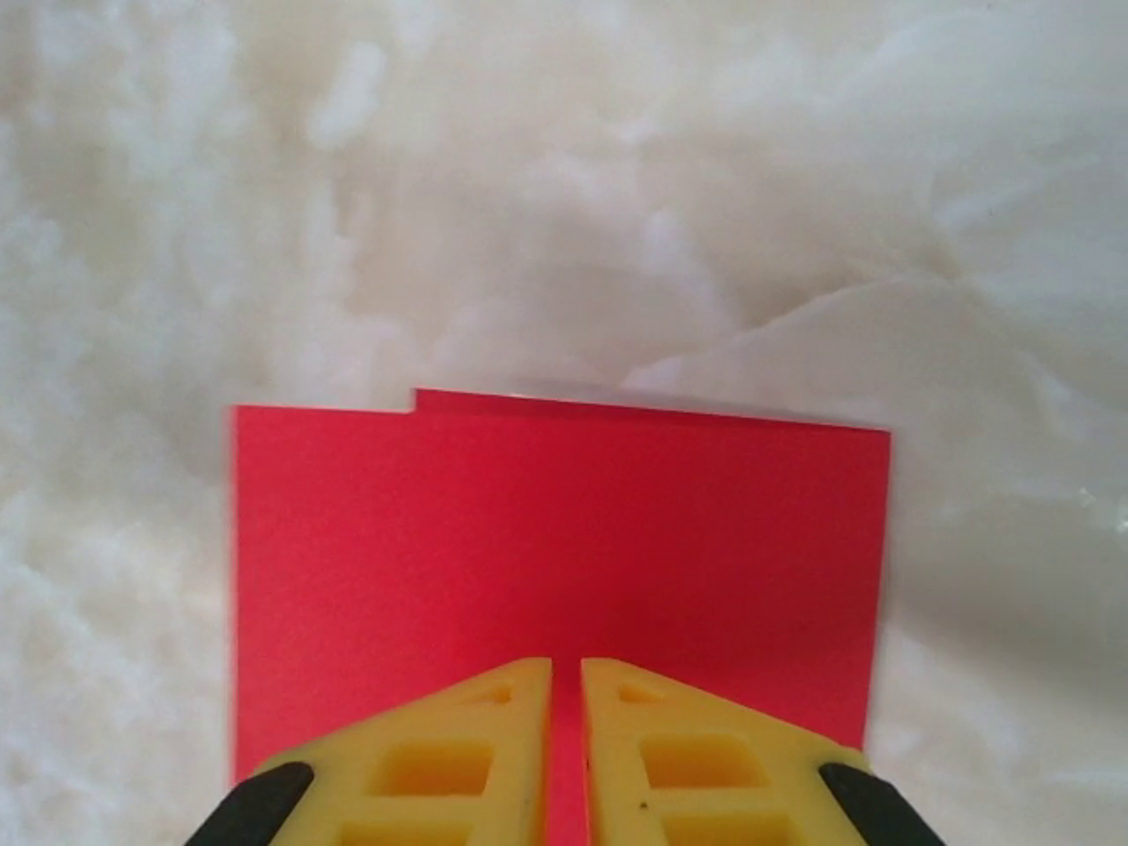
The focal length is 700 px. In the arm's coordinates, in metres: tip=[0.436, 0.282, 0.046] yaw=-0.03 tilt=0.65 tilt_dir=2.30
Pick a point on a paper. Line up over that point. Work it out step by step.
Paper: pixel (564, 529)
Going straight down, the gripper lands at: (650, 634)
Offset right in the image ≈ -0.017 m
Offset up in the image ≈ 0.017 m
Image right, in the arm's axes = (cos(yaw), sin(yaw)) = (cos(-0.03), sin(-0.03)) = (1.000, -0.030)
Image up, in the arm's axes = (-sin(yaw), cos(yaw)) = (0.030, 1.000)
Move = offset right · image right + offset up · image up = -0.017 · (1.000, -0.030) + 0.017 · (0.030, 1.000) = (-0.016, 0.018) m
New position = tip + move = (0.436, 0.282) + (-0.016, 0.018) = (0.420, 0.300) m
Distance to move = √((-0.016)² + 0.018²) = 0.024 m
Lined up before moving (within 0.02 m)? 0.024 ≥ 0.02, so no
